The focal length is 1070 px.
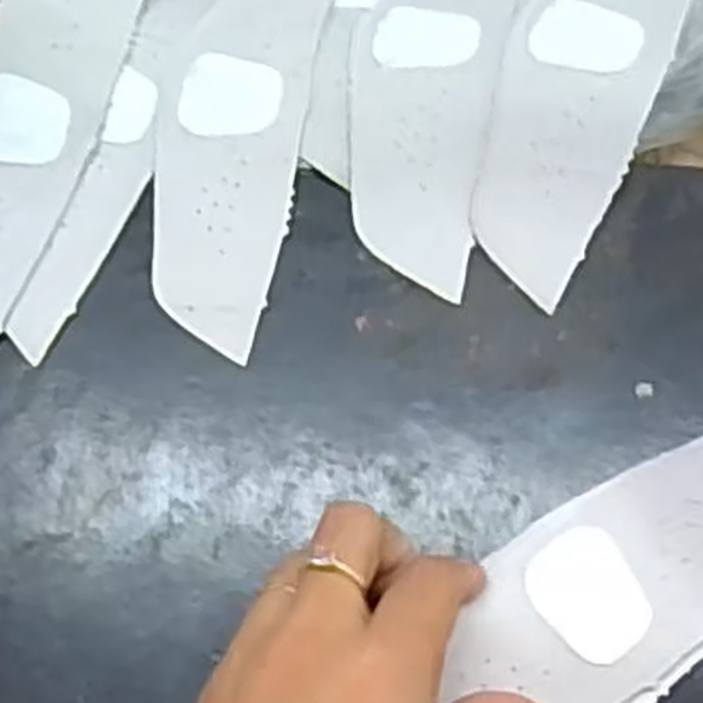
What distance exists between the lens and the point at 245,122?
0.404 meters

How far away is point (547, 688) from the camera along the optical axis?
327mm

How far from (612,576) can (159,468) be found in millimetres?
153

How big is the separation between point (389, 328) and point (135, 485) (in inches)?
4.14

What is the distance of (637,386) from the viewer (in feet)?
1.235

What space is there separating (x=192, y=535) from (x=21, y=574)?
0.192 feet

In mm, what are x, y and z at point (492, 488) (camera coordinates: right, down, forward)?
(47, 46, 364)

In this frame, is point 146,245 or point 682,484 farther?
point 146,245

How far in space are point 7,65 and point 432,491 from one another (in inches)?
9.00

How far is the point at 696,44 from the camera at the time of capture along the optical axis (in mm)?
406

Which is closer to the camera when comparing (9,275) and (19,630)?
(19,630)

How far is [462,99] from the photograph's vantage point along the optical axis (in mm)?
396

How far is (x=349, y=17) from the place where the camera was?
16.36 inches

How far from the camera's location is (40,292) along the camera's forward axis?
1.271ft

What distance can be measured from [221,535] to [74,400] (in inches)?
2.85

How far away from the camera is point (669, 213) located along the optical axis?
397 millimetres

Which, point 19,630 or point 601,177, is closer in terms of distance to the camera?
point 19,630

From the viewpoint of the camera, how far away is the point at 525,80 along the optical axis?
395 millimetres

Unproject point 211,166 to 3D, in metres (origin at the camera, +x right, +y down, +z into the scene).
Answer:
(-0.053, -0.070, 0.402)

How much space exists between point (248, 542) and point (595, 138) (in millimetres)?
189

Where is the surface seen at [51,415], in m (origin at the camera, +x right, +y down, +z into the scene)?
(-0.106, 0.023, 0.372)
